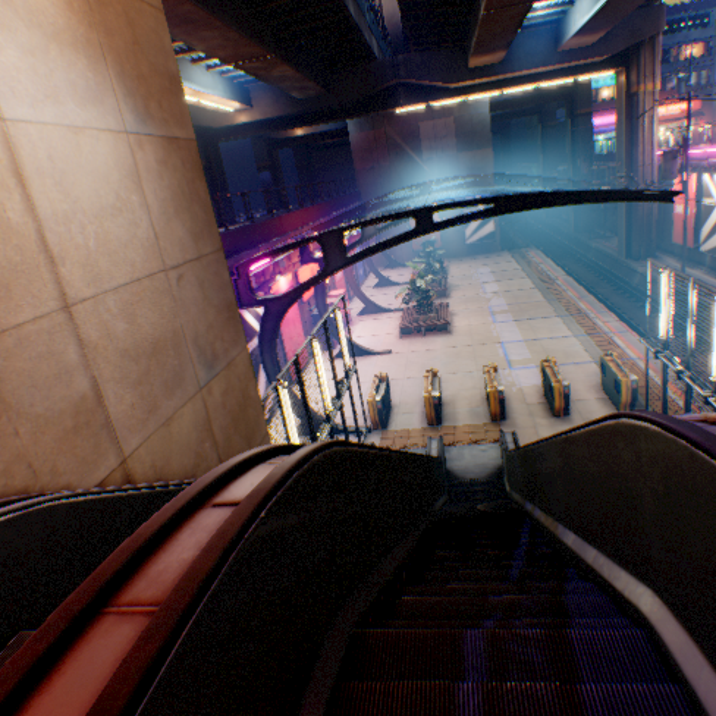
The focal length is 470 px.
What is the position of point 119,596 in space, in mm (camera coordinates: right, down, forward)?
(-700, 695, 1497)

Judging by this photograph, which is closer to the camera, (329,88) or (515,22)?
(515,22)

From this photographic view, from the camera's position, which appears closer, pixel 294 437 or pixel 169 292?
pixel 169 292

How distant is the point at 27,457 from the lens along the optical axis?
3674 millimetres

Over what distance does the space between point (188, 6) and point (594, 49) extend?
81.6ft

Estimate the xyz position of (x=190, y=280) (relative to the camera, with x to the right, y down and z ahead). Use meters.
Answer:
(-2.08, -0.99, 5.91)

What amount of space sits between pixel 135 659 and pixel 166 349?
15.0 ft

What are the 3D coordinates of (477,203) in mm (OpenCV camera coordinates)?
(3409, -4437, 12826)

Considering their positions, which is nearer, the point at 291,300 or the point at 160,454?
the point at 160,454

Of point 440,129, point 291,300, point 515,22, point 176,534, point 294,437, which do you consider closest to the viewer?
point 176,534

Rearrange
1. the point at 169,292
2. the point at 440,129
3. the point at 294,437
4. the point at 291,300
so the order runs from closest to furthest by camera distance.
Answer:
the point at 169,292, the point at 294,437, the point at 291,300, the point at 440,129

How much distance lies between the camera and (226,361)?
6.68 metres

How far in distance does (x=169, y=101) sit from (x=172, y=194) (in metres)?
1.20

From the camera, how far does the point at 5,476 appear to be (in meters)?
3.51

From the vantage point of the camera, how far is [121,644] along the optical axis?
1.32 metres

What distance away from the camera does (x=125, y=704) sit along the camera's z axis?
1086 millimetres

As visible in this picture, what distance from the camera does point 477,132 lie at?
38.3 metres

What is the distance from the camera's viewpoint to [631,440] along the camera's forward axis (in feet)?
7.57

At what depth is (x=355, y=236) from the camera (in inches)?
1097

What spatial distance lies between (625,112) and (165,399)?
34.8 meters

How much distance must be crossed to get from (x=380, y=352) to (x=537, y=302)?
10.2 m

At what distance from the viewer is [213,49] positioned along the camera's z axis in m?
17.8

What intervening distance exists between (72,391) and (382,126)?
1620 inches
